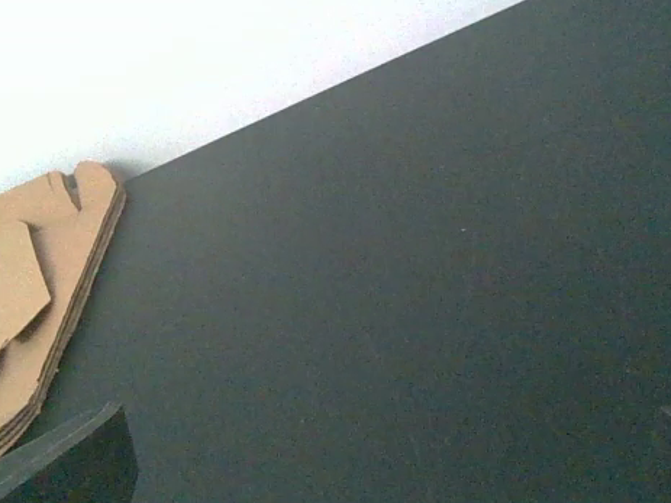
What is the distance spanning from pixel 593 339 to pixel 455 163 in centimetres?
17.9

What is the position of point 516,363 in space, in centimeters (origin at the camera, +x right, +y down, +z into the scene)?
(9.2, 5.7, 28.5)

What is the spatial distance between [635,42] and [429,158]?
0.175m

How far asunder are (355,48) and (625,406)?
0.442m

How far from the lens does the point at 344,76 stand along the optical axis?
1.951ft

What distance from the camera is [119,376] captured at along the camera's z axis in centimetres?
43.6

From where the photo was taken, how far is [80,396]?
442 millimetres

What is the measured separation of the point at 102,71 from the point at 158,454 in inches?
16.20

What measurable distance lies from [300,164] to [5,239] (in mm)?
382

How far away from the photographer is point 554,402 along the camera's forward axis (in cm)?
26.2

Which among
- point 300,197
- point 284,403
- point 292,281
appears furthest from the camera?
point 300,197

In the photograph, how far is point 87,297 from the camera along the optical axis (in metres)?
0.532

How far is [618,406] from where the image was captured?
247mm

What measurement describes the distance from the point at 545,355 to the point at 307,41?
41.3 centimetres

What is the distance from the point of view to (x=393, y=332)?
1.103 feet

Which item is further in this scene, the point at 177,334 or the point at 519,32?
the point at 519,32

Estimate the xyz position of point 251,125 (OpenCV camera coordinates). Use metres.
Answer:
(-0.089, -0.134, 0.607)

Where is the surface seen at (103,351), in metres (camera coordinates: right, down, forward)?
(-0.184, 0.079, 0.466)

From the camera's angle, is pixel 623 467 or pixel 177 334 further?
pixel 177 334

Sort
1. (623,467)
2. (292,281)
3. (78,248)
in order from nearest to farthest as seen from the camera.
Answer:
(623,467), (292,281), (78,248)

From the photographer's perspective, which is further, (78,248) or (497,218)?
(78,248)

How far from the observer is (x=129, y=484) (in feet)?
0.324

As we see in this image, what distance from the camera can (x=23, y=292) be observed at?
0.572m
